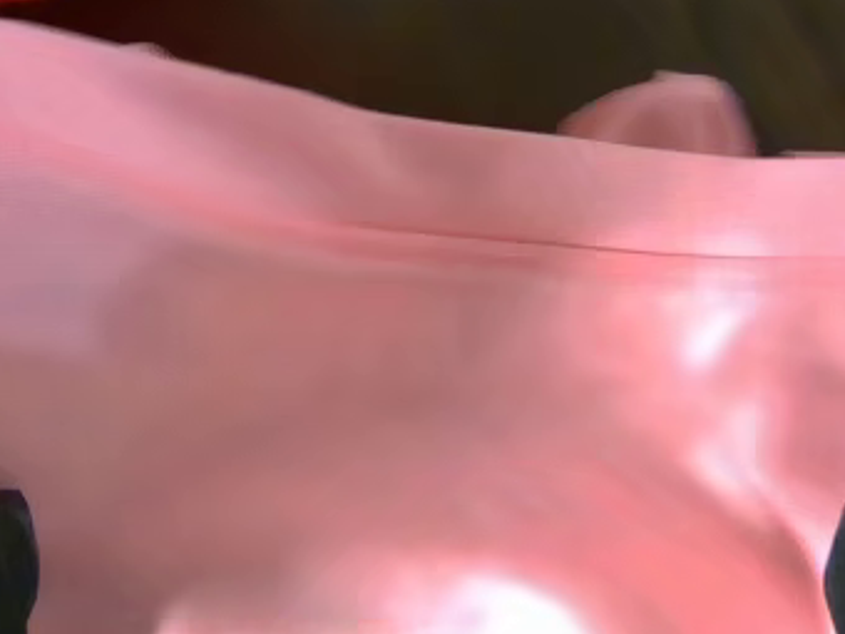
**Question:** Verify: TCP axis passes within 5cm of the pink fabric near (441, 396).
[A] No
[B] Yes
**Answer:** [B] Yes

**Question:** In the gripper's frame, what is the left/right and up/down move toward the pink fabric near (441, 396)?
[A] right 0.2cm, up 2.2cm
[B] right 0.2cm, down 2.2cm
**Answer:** [B] right 0.2cm, down 2.2cm

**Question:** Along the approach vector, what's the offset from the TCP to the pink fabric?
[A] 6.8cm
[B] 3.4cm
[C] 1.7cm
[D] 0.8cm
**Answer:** [A] 6.8cm

